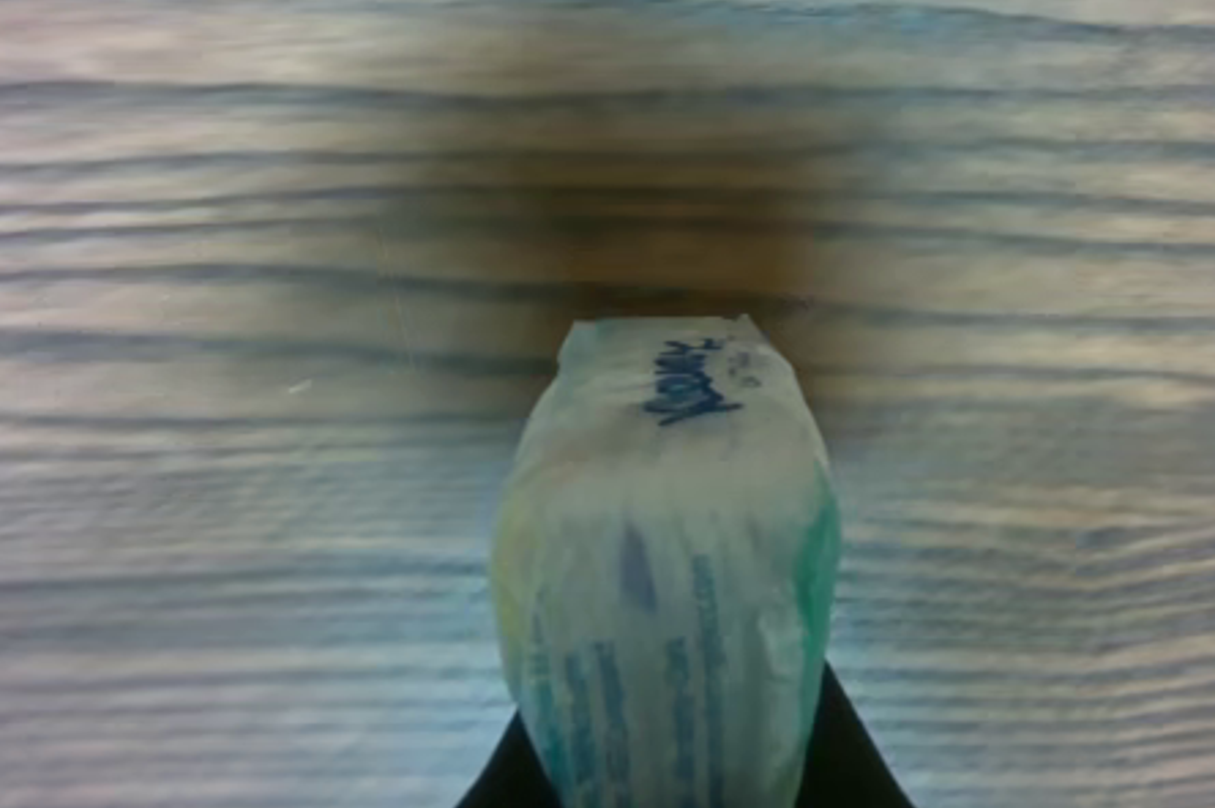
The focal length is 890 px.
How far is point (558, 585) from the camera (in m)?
0.07
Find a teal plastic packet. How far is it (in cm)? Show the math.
Position in the image: (667, 522)
Endpoints: (492, 574), (834, 574)
Apparent size = 834 - 492 = 342 px
Actual size ≈ 2.7 cm
Depth = focal length · actual size / apparent size = 890 · 2.7 / 342 = 7.0 cm
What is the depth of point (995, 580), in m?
0.12
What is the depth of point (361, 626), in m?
0.12
